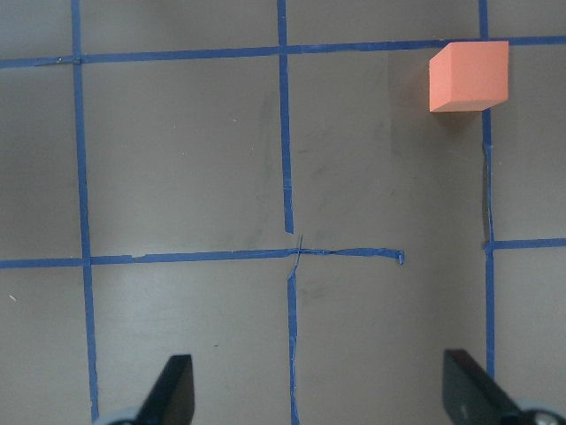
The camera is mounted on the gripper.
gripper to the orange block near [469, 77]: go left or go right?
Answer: Right, I think.
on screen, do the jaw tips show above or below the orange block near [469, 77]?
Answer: The jaw tips appear below the orange block near [469, 77] in the photo.
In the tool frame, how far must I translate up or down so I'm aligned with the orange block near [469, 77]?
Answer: Shift 6.7 in up.
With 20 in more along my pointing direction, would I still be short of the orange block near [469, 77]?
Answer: No.
